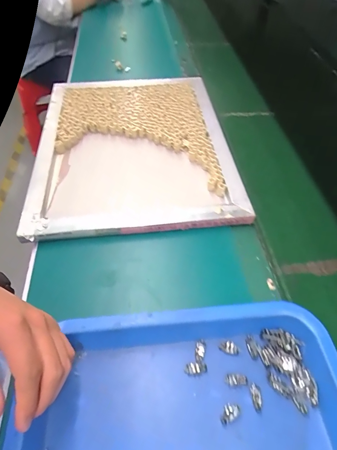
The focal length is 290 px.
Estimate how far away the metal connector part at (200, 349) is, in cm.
34.9
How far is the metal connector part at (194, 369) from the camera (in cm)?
33.7
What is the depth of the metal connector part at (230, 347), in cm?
35.3
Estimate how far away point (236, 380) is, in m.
0.328
